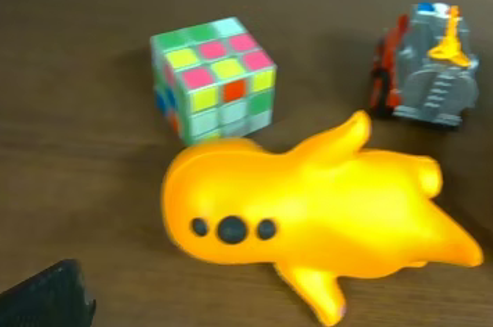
(1) Which side of the yellow toy at pixel [321, 209] do I nudge, right or left, so it ends up farther from the middle of the image?
Solution: left
(2) If a scanner read this picture from top to bottom, which of the yellow toy at pixel [321, 209] or the colourful puzzle cube at pixel [213, 65] would get scanned first?
Solution: the colourful puzzle cube
(3) Counting items across the picture from one side, which side, right or left, should you count from for the colourful puzzle cube at pixel [213, 65] to be counted after the yellow toy at pixel [321, 209]?
Solution: right
